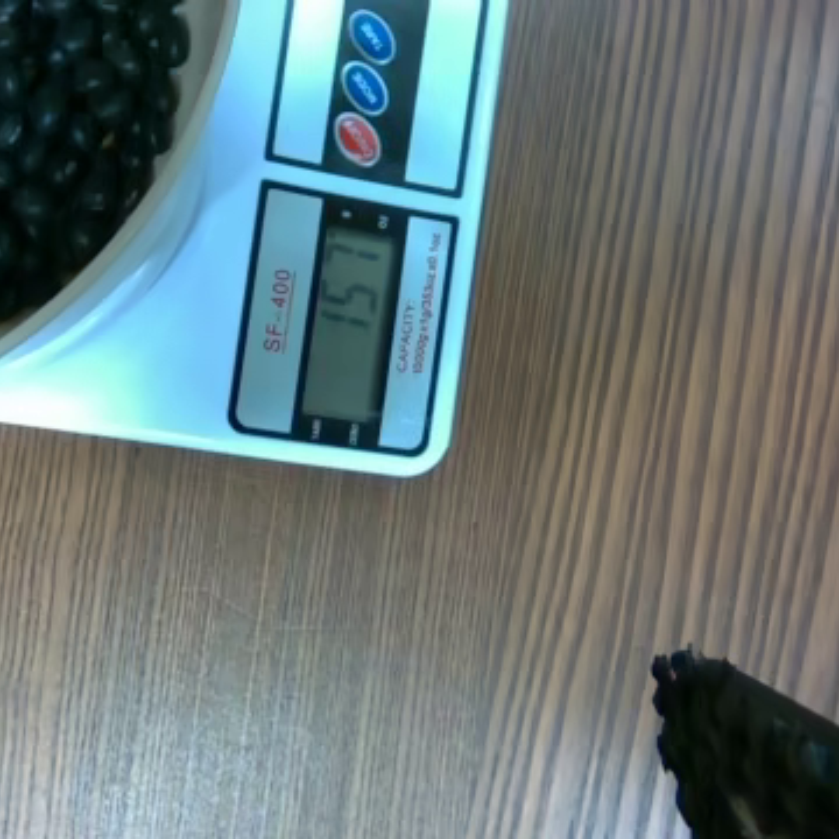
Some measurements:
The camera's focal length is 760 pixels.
<question>need width of the display seen at column 355, row 290</question>
<answer>About 1.9 cm, judging by the image.</answer>
<question>Whats the length of the display seen at column 355, row 290</question>
<answer>My estimate is 5.0 cm.</answer>
